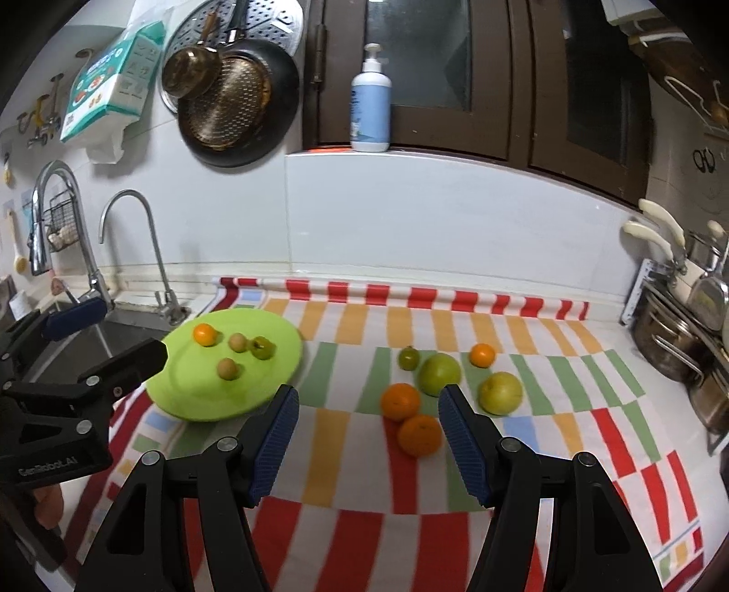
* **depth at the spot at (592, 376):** 32.2 centimeters
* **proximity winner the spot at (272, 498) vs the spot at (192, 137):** the spot at (272, 498)
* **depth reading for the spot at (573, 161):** 37.4 centimeters
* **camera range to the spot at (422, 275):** 46.5 centimeters
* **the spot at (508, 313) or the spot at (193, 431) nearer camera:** the spot at (193, 431)
